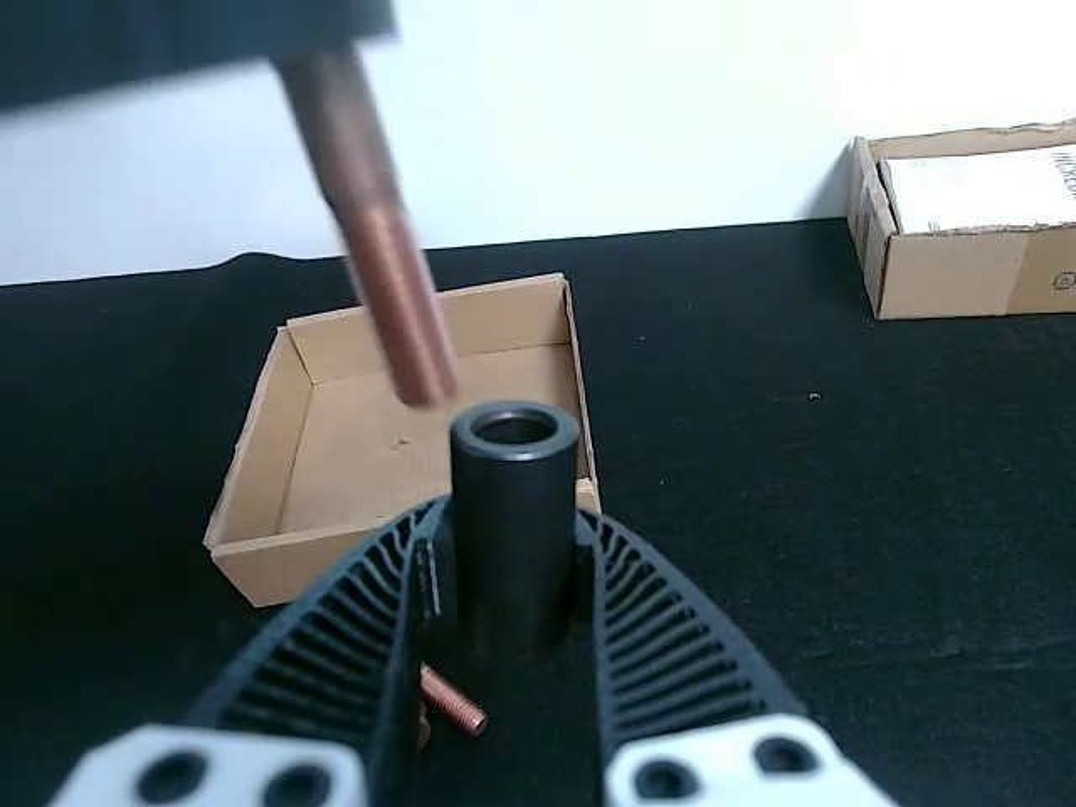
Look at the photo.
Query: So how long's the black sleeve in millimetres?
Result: 40 mm
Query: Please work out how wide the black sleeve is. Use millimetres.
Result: 18 mm
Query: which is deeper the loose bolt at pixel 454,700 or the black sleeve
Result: The loose bolt
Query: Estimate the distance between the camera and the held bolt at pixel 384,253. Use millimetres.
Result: 92 mm
